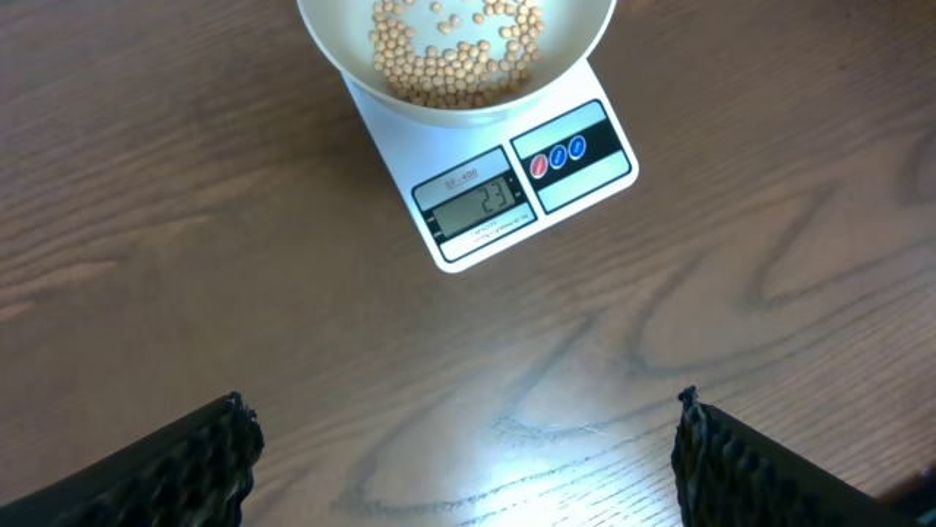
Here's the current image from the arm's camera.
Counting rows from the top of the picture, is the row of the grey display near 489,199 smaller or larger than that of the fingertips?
The row number is smaller for the grey display near 489,199.
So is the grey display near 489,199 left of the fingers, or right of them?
Right, I think.
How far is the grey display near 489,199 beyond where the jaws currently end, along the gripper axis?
Approx. 22.8cm.
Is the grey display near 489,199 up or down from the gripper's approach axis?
The gripper should go down.
